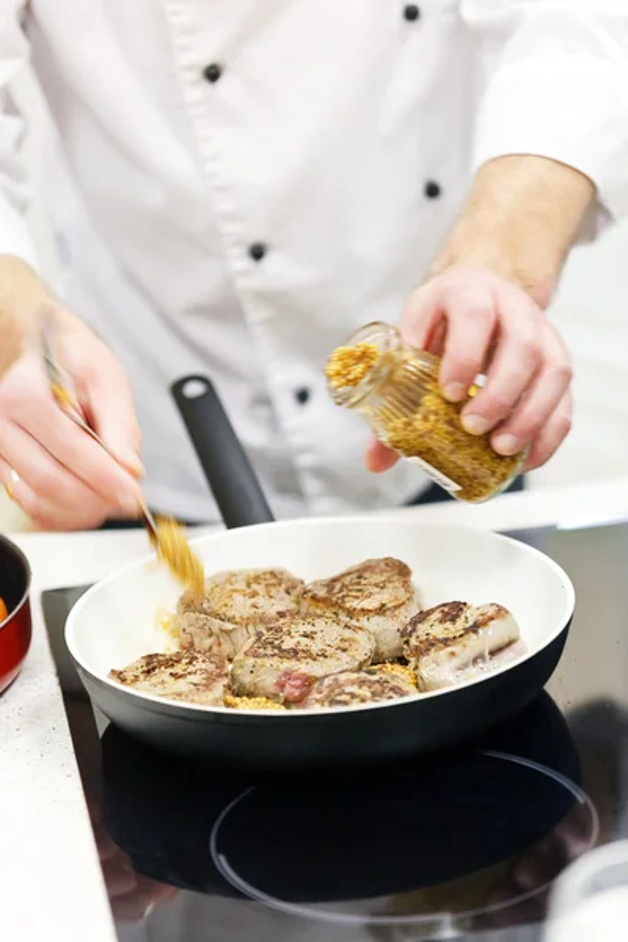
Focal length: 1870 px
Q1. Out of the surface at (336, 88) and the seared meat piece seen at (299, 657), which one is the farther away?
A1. surface at (336, 88)

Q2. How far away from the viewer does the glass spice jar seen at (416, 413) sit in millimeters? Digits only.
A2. 1025

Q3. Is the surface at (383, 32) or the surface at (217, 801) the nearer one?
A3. surface at (217, 801)

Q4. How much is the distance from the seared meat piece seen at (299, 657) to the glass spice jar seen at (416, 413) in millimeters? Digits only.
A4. 159

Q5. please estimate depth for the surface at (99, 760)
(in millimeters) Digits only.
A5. 955

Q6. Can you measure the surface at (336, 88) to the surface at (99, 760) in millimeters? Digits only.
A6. 536

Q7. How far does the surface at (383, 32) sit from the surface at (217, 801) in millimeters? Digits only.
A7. 595

